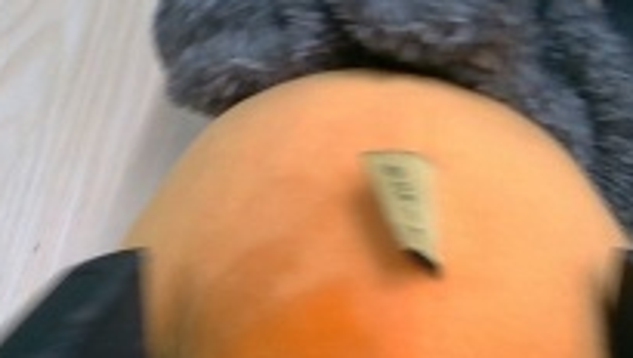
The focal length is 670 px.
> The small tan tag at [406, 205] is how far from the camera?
roughly 0.089 m
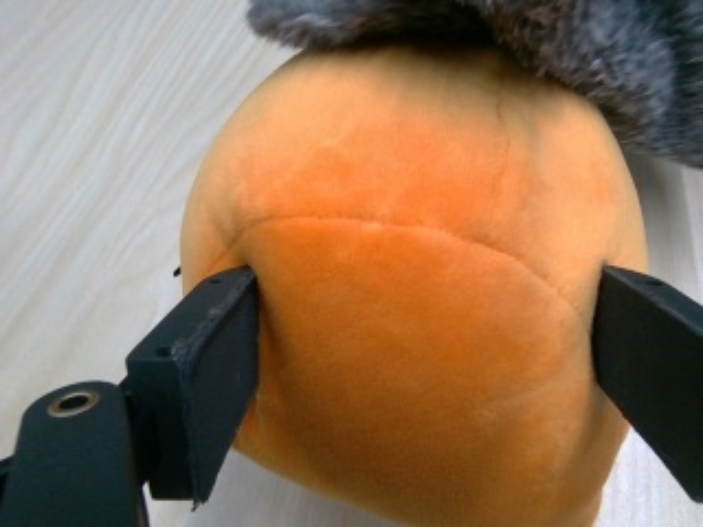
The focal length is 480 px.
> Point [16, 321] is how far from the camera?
roughly 0.206 m
